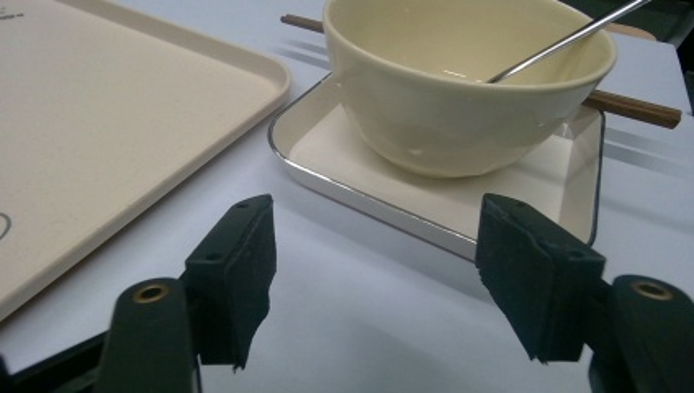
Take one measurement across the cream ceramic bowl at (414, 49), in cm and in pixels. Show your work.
Physical span ≈ 9.4 cm
Edges: (339, 88), (593, 88)
Span in the image = 593 - 339 = 254 px
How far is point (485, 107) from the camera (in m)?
0.12
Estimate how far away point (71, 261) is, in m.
0.13
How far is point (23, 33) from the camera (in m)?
0.26
